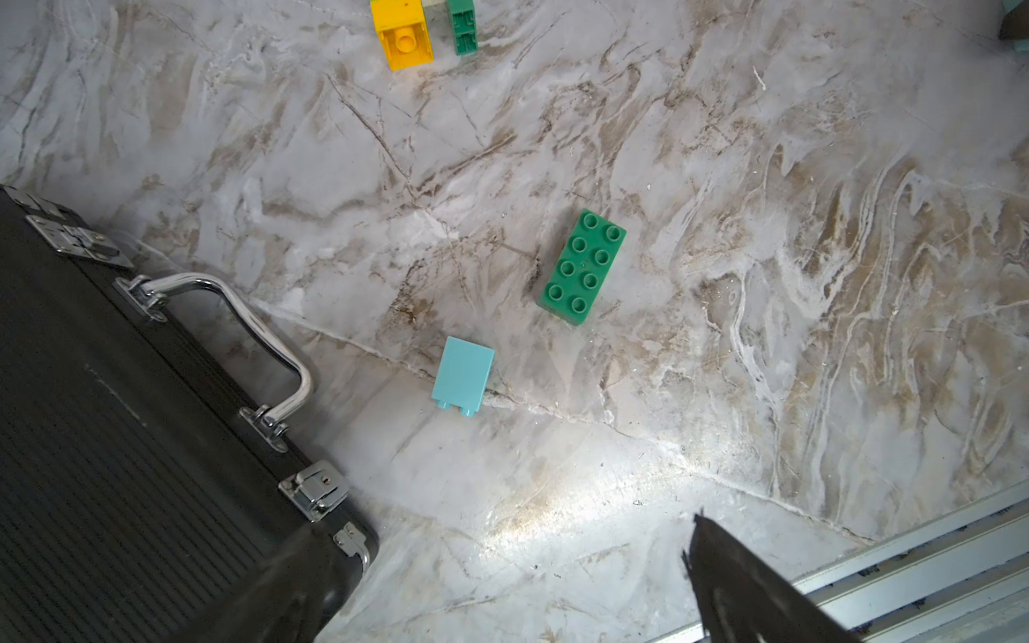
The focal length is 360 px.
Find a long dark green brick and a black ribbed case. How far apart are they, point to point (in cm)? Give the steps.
Long dark green brick: pixel (583, 266), depth ≈ 23.0 cm
Black ribbed case: pixel (111, 445), depth ≈ 17.5 cm
Difference across the image ≈ 25.7 cm
Depth difference = 23.0 - 17.5 = 5.5 cm
Distance = √(difference across the image² + depth difference²) = √(25.7² + 5.5²) = 26.3 cm
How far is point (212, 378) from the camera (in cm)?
21.8
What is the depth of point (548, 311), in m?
0.25
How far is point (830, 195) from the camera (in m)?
0.26
